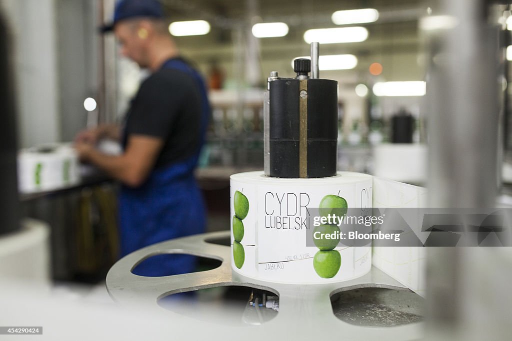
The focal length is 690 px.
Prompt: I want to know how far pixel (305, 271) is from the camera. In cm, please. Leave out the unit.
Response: 99.0

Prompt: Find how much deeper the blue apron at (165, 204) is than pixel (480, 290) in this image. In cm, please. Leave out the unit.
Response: 144.2

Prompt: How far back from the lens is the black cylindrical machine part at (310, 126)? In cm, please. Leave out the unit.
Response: 102.7

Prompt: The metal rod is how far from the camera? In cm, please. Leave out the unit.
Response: 106.5

